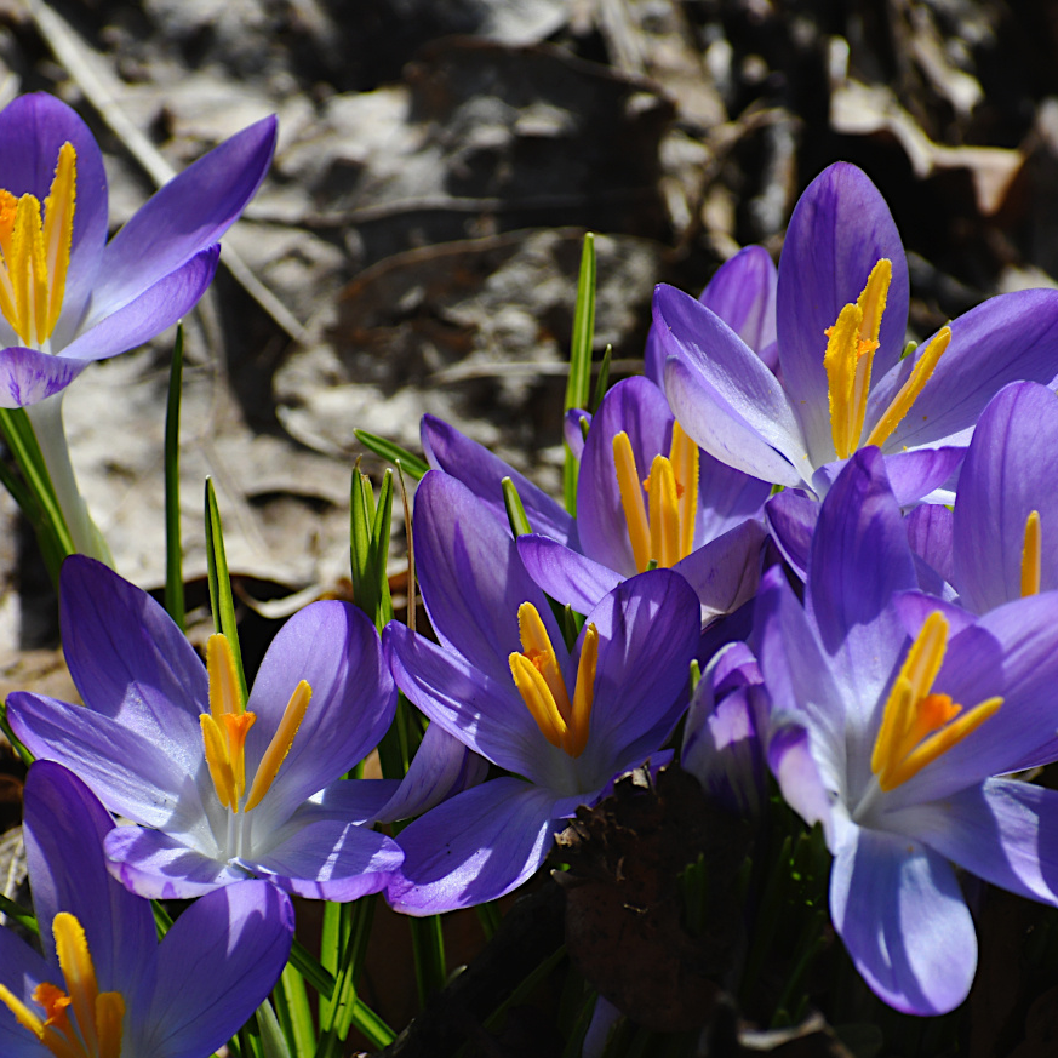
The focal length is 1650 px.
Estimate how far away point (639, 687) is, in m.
0.189
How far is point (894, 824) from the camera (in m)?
0.180
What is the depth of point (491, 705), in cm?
19.5
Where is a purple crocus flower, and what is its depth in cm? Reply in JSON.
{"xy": [944, 753], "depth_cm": 17.8}
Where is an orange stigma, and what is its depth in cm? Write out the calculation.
Pixel: (24, 245)
Opposite edges: (33, 343), (58, 148)
Size in pixels = sqrt((58 - 33)^2 + (343 - 148)^2) = 197 px
Physical size: about 2.6 cm
Depth = focal length * physical size / size in pixels = 1650 * 2.6 / 197 = 21.8 cm
